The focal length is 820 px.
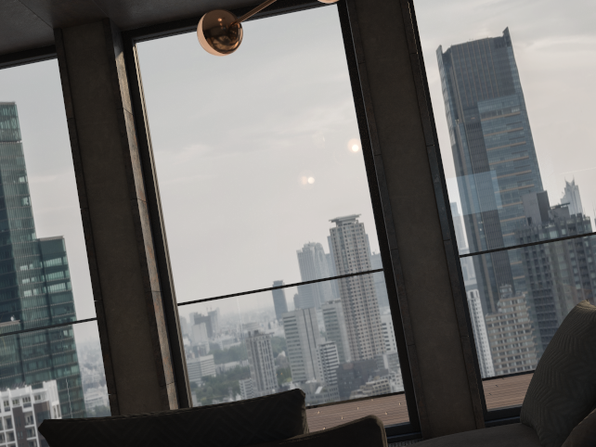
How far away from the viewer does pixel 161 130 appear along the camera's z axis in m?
5.61

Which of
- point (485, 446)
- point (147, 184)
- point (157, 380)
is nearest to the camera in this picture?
point (485, 446)

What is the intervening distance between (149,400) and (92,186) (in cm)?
142

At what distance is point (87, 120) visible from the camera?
539 centimetres

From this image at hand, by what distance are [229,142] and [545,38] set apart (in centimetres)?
219

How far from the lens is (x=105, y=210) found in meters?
5.32

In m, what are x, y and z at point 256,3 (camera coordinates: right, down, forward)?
(-0.28, -1.48, 5.57)

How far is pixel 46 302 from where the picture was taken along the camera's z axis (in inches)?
220

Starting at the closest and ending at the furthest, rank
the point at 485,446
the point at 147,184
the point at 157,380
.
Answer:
1. the point at 485,446
2. the point at 157,380
3. the point at 147,184

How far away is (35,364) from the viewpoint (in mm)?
5547

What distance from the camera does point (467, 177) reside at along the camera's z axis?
17.6 ft

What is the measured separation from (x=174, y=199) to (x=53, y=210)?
85 cm

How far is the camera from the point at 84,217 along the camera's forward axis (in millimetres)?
5298

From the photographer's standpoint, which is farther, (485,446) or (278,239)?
(278,239)

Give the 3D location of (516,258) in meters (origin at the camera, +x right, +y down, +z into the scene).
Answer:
(1.42, 0.23, 5.30)

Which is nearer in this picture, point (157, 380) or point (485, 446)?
point (485, 446)

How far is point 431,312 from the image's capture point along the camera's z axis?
5.05m

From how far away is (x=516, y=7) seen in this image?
215 inches

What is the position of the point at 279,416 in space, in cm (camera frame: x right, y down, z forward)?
(-3, 36, 153)

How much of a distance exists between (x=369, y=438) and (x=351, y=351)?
390cm

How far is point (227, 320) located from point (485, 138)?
2.09 m

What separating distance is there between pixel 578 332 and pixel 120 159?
11.6 ft
